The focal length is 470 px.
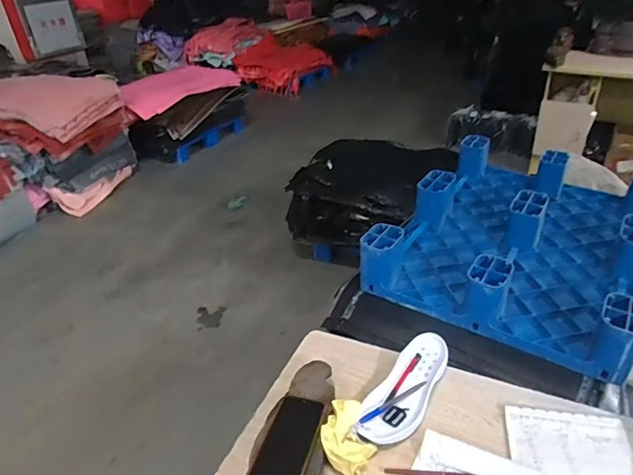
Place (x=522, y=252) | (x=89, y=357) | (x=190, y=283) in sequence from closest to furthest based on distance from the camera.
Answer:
1. (x=522, y=252)
2. (x=89, y=357)
3. (x=190, y=283)

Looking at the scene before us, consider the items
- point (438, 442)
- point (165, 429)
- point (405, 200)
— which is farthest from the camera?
point (405, 200)

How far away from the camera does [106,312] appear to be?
2121 mm

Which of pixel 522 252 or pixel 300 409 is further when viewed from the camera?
pixel 522 252

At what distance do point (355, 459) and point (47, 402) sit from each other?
1476 mm

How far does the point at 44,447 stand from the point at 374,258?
131.7 cm

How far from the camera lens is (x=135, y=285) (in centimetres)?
228.4

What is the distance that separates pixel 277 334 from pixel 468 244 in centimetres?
103.9

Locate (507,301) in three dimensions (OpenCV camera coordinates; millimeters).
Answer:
(439, 147, 1057)

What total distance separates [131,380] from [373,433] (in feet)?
4.348

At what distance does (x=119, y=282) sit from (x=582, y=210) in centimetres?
198.8

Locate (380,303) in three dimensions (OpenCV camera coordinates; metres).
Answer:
(0.157, 0.159, 1.131)

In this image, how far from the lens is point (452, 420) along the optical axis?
0.805 m

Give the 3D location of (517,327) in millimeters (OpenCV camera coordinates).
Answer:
(437, 195, 997)

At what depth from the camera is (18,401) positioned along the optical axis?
176.1 cm

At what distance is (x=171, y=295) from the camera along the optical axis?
2245 millimetres

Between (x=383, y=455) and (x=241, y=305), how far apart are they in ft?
4.755

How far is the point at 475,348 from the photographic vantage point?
3.248 ft

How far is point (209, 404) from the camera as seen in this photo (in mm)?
1806

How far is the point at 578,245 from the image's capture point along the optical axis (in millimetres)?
1241

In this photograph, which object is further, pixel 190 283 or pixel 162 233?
pixel 162 233

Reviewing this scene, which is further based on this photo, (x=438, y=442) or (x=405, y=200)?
(x=405, y=200)

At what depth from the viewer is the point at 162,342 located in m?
1.986
